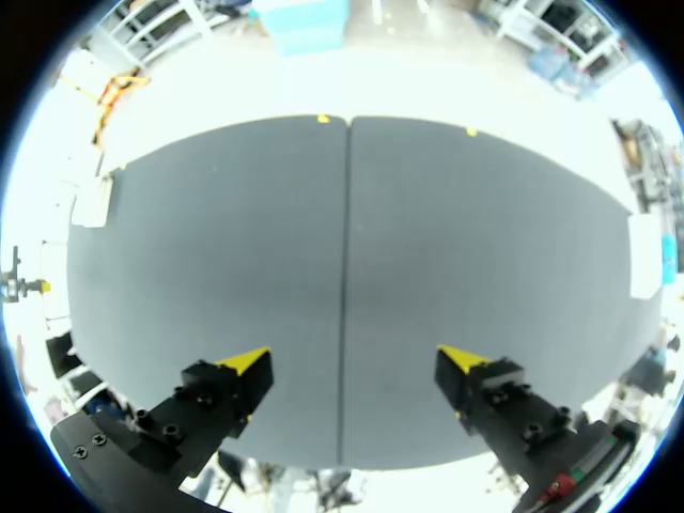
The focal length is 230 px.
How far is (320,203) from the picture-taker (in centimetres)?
32.9

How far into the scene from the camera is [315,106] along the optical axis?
0.330 meters

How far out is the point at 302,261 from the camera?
0.329 meters

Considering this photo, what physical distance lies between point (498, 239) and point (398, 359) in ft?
0.855

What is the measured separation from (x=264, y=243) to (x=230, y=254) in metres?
0.064

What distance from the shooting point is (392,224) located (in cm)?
32.9

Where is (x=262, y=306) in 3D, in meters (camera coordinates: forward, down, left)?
(0.329, 0.061, 0.140)

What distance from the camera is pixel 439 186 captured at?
330 mm

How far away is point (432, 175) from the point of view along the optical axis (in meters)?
0.330

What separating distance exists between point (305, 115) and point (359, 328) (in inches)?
14.44

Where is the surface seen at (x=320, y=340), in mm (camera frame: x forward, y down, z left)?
(329, 111, 50)

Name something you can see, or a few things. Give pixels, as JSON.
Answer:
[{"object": "bag", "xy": [91, 200]}]

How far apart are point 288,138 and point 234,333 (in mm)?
338

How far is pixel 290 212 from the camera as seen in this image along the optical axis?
32.9 centimetres

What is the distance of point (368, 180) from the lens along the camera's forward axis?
0.329 meters
